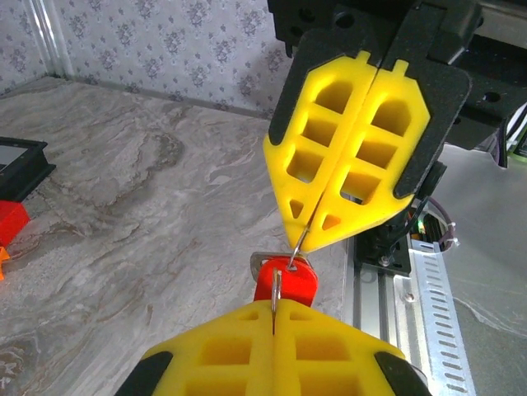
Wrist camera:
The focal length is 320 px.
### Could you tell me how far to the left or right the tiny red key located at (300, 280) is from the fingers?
1.0 cm right, approximately.

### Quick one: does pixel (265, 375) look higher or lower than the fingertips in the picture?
Pixel (265, 375) is lower in the picture.

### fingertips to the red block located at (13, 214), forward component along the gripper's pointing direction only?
26.0 cm from the fingertips.

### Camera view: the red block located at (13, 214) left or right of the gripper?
Looks like left.

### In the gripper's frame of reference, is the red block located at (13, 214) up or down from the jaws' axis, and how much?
You'd move 10.9 cm down.

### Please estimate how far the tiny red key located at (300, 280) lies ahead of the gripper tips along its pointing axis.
Looks like 2.2 cm.

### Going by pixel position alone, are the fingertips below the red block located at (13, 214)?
Yes.

